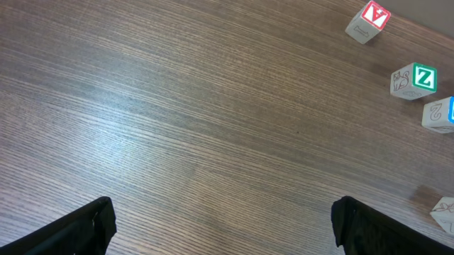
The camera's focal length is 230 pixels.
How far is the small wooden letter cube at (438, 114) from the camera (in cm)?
27.3
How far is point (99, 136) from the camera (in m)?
0.233
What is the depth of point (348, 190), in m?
0.252
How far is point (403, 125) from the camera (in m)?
0.277
